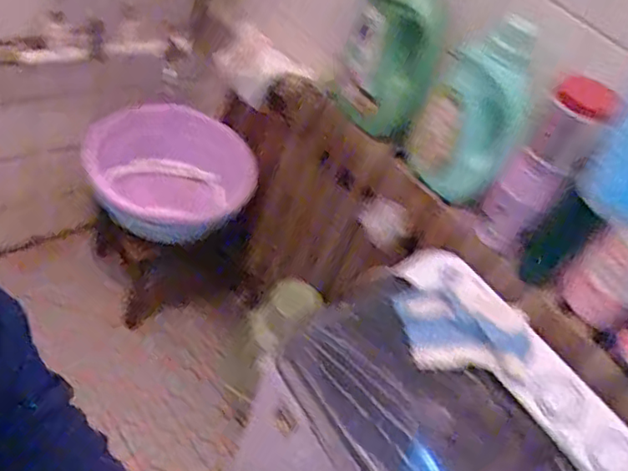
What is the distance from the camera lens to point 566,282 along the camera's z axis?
0.894 metres

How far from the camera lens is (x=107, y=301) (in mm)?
1473

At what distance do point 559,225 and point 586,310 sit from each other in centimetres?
13.1

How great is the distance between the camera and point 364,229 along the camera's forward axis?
1073 mm

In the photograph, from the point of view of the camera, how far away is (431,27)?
0.889 meters

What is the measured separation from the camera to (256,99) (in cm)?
123.9

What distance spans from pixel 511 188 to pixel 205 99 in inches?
27.12

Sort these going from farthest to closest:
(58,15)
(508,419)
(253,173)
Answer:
(253,173), (58,15), (508,419)

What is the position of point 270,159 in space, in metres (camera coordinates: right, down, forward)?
(-0.091, -0.160, 1.272)

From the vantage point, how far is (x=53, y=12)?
1137 mm

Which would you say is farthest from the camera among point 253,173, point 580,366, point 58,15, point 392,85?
point 253,173

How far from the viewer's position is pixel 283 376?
0.772m

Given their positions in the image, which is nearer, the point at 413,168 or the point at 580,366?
the point at 580,366

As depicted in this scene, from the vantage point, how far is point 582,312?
888 mm

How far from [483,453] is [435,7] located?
2.013ft

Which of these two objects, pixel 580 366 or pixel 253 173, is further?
pixel 253 173

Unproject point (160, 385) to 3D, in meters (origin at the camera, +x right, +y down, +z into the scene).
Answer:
(-0.374, 0.366, 1.463)

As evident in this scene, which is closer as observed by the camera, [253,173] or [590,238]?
[590,238]

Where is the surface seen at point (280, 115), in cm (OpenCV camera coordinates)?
(-6.9, -24.4, 121.7)

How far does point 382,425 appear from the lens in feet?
2.436

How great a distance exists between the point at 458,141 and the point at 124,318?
94.4cm

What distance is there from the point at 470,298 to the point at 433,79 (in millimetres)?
342

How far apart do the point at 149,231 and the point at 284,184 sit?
0.381 m
